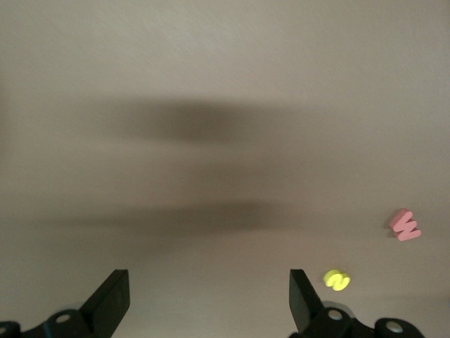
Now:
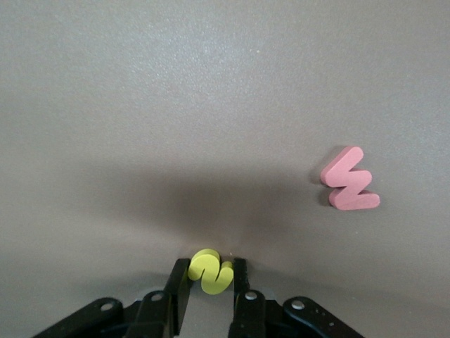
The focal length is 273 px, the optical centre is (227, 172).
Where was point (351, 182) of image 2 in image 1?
[406, 228]
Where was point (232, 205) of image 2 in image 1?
[344, 246]
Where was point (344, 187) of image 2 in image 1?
[403, 230]
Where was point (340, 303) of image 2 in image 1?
[399, 278]
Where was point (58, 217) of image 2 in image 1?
[256, 271]
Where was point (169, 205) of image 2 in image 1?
[312, 253]
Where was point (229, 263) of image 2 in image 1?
[344, 273]
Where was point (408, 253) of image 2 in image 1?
[433, 249]
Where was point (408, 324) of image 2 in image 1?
[434, 281]
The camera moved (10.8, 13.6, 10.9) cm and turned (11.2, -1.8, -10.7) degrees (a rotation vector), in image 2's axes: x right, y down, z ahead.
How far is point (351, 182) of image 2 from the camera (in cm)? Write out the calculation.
Same point in image 1: (406, 228)
Lens distortion: small
Corrected for the turn = (406, 228) rotated by (-11.2, 1.8, 10.7) degrees = (413, 326)
Disparity in y = 326 - 182 = 144 px
Pixels from centre = 326 - 172 = 154 px
Depth = (focal length * move down - pixels from centre * move ahead) / disparity = (273 * 13.6 - 154 * 10.9) / 144 = (3712.8 - 1678.6) / 144 = 2034.2 / 144 = 14.1 cm
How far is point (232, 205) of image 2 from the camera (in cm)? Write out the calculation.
Same point in image 1: (344, 246)
Lens distortion: small
Corrected for the turn = (344, 246) rotated by (-11.2, 1.8, 10.7) degrees = (342, 333)
Disparity in y = 333 - 205 = 128 px
Pixels from centre = 333 - 172 = 161 px
Depth = (focal length * move down - pixels from centre * move ahead) / disparity = (273 * 13.6 - 161 * 10.9) / 128 = (3712.8 - 1754.9) / 128 = 1957.9 / 128 = 15.3 cm
